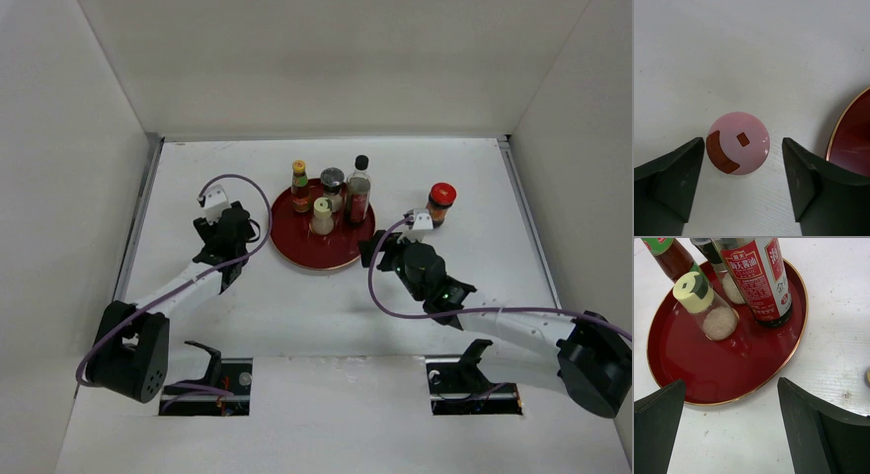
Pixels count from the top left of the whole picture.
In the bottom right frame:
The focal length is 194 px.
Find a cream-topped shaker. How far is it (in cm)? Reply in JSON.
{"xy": [702, 302], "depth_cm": 26.0}
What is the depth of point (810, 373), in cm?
26.2
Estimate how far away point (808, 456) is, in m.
0.087
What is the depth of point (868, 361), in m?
0.241
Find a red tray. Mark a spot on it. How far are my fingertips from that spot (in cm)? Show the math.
Where the fingertips would meet: pixel (731, 382), depth ≈ 14.9 cm
Red tray: pixel (673, 371), depth ≈ 35.3 cm
Forward = object depth − fingertip depth = 35.3 − 14.9 = 20.4 cm
Right of the fingertips ≈ -11.3 cm
Down from the fingertips ≈ 0.5 cm
Total distance = √(forward² + right² + down²) = √(20.4² + (-11.3)² + 0.5²) = 23.3 cm
